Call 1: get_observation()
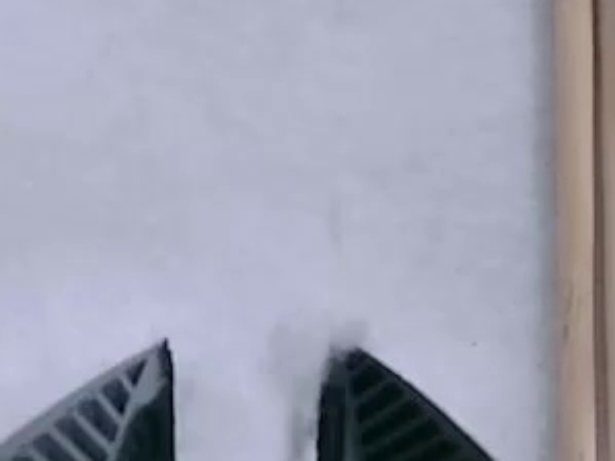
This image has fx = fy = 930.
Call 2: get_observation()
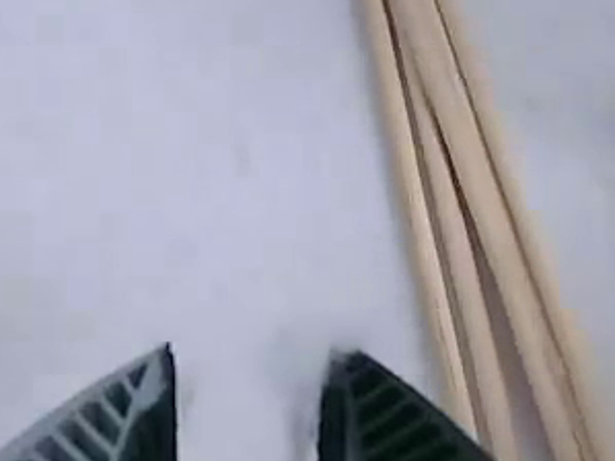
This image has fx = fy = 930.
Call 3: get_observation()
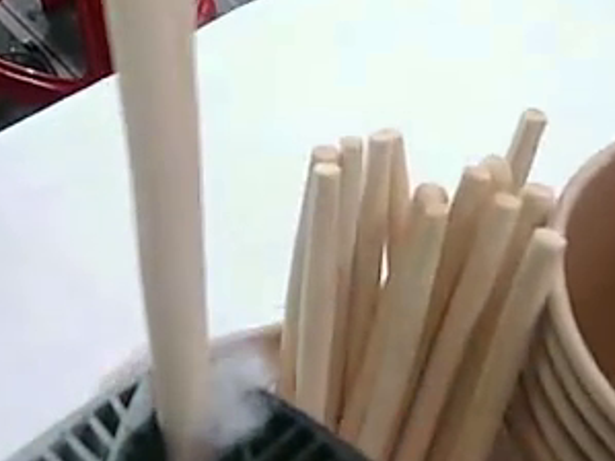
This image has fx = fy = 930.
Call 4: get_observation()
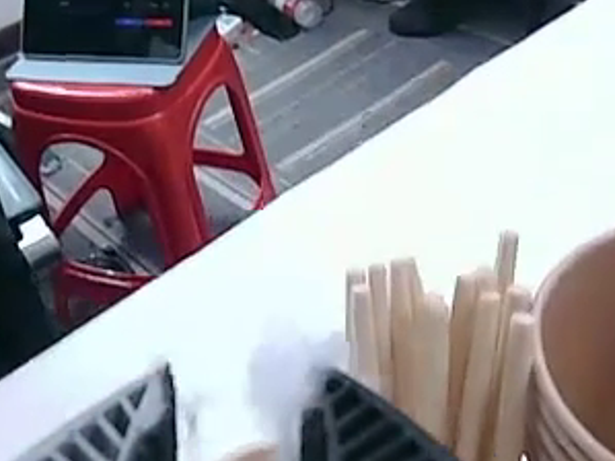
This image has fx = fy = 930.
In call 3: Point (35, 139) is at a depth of 40.7cm.
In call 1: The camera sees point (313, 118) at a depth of 15.5cm.
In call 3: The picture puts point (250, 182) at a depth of 39.4cm.
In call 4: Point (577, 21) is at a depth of 62.6cm.
